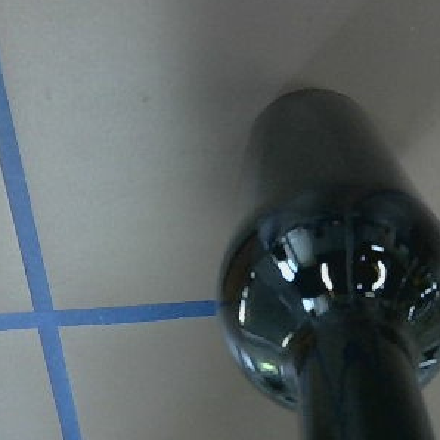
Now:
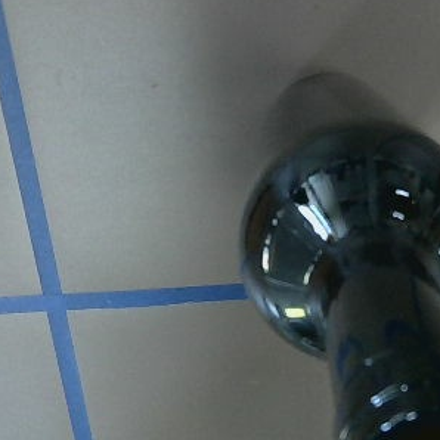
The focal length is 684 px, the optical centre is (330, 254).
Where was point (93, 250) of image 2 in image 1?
[85, 265]
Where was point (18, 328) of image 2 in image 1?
[9, 345]
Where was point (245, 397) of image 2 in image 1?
[240, 413]
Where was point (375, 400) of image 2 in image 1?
moved
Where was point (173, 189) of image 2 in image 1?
[165, 204]
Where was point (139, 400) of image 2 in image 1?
[132, 417]
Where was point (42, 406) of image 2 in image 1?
[33, 424]
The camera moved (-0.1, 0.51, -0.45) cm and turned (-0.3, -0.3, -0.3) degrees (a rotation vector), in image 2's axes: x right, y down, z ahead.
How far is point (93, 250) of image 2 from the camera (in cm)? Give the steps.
In image 1: (85, 265)
Lens distortion: small
With the camera's turn undone = (85, 265) rotated by (0.3, 0.3, 0.3) degrees = (89, 260)
Disparity in y = 260 - 250 = 10 px
Pixels from centre = 260 - 254 = 6 px
Depth = (focal length × move down - pixels from centre × move ahead) / disparity = (684 × 0.51 - 6 × (-0.45)) / 10 = (348.84 - (-2.7)) / 10 = 351.54 / 10 = 35.2 cm
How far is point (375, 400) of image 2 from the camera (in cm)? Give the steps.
In image 1: it moved, so can't triangulate
Estimated depth ≈ 10.8 cm
